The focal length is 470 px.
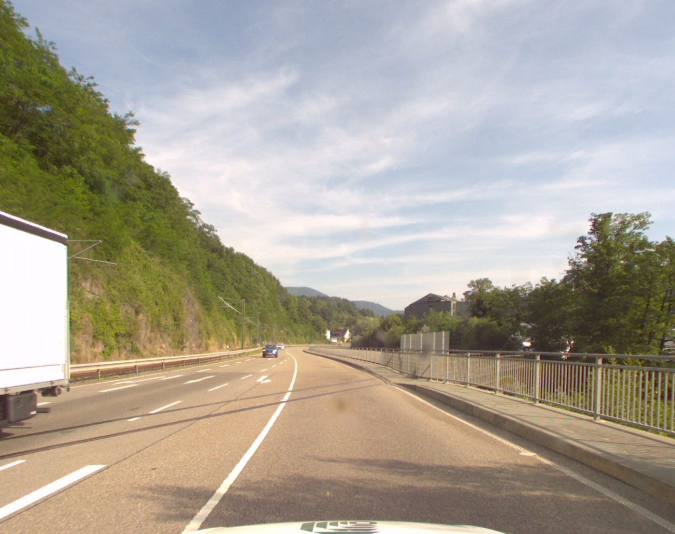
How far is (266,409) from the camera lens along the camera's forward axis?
11.2m

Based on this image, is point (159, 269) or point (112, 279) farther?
point (159, 269)

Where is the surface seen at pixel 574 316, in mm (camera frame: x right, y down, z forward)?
(28741, 6067, 57005)

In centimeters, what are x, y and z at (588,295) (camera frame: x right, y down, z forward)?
(2975, 351, 5594)

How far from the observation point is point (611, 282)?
2209 inches

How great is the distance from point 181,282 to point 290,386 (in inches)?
1917

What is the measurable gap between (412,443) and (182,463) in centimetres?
345

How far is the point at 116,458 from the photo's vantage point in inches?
253

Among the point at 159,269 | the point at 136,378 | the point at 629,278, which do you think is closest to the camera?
the point at 136,378

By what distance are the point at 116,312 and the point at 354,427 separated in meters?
32.4

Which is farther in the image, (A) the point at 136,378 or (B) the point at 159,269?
(B) the point at 159,269

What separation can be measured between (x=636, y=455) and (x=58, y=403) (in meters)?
9.28

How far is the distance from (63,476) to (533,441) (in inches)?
262

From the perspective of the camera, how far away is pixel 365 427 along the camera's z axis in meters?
8.60

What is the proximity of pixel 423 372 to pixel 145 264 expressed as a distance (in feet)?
124

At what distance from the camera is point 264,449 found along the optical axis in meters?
6.75

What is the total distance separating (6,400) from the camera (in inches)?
295

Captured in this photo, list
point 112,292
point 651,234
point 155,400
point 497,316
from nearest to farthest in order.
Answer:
point 155,400, point 112,292, point 651,234, point 497,316

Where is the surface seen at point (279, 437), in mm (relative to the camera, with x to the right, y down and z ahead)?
(-990, 2872, 7670)

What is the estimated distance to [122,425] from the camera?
8983 millimetres

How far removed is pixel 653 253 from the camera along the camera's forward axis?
5031 centimetres

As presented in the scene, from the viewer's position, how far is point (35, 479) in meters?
5.37

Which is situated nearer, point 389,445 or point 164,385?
point 389,445
